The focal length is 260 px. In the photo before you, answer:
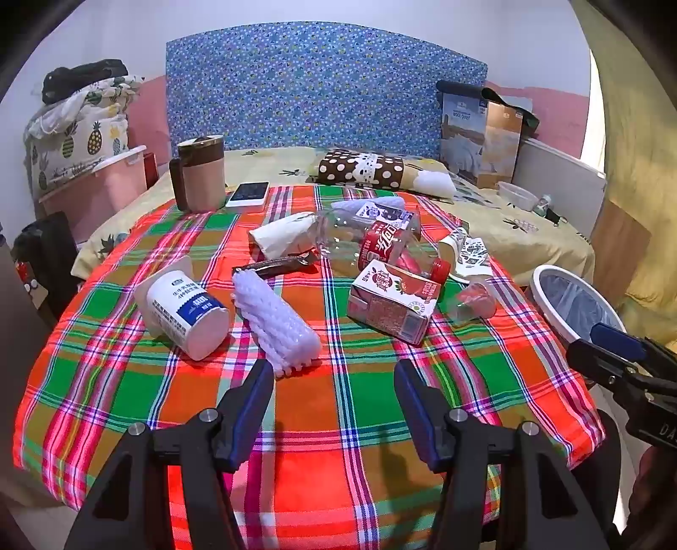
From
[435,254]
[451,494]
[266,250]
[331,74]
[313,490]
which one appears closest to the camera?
[451,494]

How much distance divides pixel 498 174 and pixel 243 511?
1.58m

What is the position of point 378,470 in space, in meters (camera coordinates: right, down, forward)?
(0.025, 0.104, 0.131)

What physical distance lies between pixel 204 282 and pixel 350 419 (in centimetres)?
20.4

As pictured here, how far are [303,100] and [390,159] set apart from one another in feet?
2.47

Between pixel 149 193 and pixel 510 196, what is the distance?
5.141 feet

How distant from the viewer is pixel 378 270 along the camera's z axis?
0.24m

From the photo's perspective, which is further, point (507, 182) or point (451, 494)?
point (507, 182)

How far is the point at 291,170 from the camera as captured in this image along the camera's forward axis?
97.2cm

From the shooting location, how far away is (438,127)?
4.179ft

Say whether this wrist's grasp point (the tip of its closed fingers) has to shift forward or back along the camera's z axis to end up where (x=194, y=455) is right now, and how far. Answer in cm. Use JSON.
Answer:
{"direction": "back", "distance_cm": 7.5}

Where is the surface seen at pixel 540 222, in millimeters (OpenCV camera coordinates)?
(880, -324, 835)

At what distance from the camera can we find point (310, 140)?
50.09 inches

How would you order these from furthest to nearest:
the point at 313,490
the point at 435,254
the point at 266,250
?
the point at 435,254 > the point at 266,250 > the point at 313,490

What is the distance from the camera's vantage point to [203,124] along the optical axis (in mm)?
1084

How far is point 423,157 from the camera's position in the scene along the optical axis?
4.602ft

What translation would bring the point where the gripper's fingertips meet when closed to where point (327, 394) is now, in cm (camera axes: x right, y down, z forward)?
(-0.6, 3.2, 4.2)

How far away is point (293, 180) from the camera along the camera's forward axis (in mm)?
852

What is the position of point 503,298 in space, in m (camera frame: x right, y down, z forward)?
(0.211, 0.001, 0.281)

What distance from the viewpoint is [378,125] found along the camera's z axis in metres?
1.25

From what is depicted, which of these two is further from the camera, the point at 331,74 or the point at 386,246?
the point at 331,74

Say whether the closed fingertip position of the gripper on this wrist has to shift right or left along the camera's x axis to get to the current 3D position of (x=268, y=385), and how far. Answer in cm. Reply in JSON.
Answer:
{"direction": "left", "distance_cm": 2.9}

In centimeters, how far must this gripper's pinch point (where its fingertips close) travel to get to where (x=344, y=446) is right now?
6.0

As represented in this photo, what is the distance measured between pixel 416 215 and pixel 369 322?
0.20 meters

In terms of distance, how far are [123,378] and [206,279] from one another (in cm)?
14.1

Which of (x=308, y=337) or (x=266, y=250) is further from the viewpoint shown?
(x=266, y=250)

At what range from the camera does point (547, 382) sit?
0.18 meters
